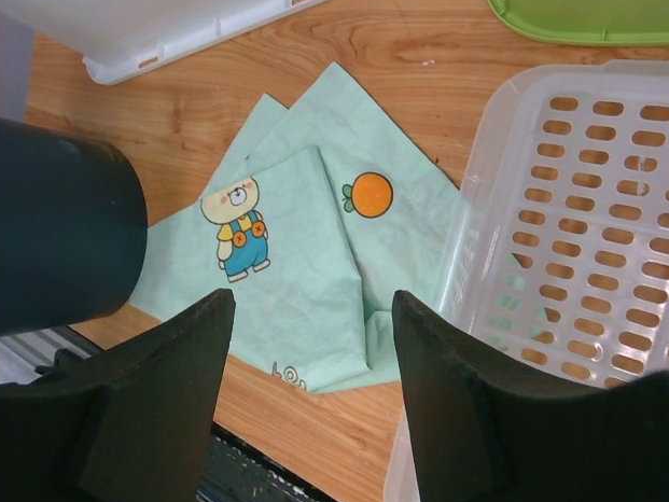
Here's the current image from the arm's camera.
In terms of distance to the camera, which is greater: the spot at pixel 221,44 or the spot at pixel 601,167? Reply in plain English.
I'd go with the spot at pixel 221,44.
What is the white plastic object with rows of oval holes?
It is a plastic basket.
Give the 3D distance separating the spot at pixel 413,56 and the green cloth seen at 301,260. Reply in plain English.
Looks like 17.9 centimeters.
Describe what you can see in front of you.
A pale green cloth with cartoon prints lies folded on a wooden surface, surrounded by a white perforated plastic basket, part of a green plastic item, another white container and a dark rounded object, with two black gripper fingers at the bottom.
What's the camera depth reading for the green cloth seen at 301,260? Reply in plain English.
The camera is 34.8 centimeters from the green cloth seen at 301,260.
